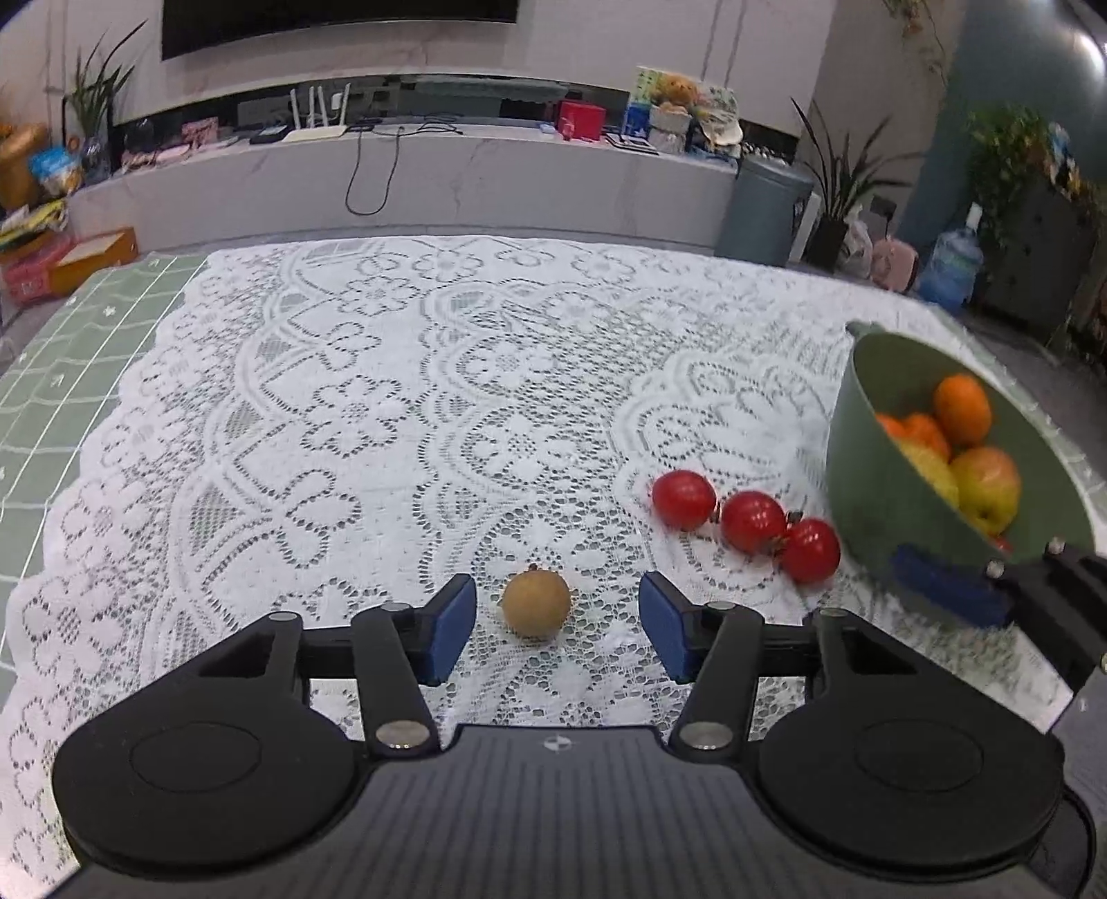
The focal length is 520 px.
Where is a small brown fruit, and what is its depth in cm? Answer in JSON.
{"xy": [537, 604], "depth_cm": 18.6}
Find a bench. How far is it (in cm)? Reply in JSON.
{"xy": [277, 388], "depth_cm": 27.9}
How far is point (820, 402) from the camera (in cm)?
35.1
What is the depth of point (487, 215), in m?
1.521
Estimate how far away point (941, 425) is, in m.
0.273
